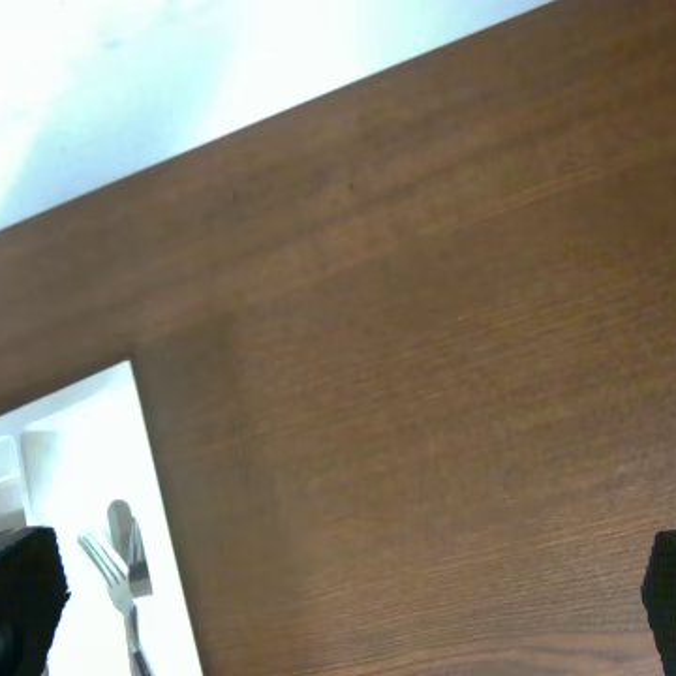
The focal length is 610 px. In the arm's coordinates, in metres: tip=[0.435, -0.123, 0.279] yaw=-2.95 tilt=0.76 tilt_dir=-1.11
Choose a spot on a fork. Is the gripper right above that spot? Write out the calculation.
Fork: at (100, 553)
Spot straight below the gripper: (468, 533)
Error right in the picture ≈ -0.245 m
Error up in the picture ≈ -0.016 m
Picture right, in the arm's axes = (cos(yaw), sin(yaw)) = (cos(-2.95), sin(-2.95)) = (-0.982, -0.190)
Picture up, in the arm's axes = (-sin(yaw), cos(yaw)) = (0.190, -0.982)
Move = error right × picture right + error up × picture up = -0.245 × (-0.982, -0.190) + (-0.016) × (0.190, -0.982) = (0.238, 0.062) m
Goal = tip + move = (0.435, -0.123) + (0.238, 0.062) = (0.673, -0.061) m
Length of the move = √(0.238² + 0.062²) = 0.246 m
Lined up (within 0.02 m)? 0.246 ≥ 0.02, so no
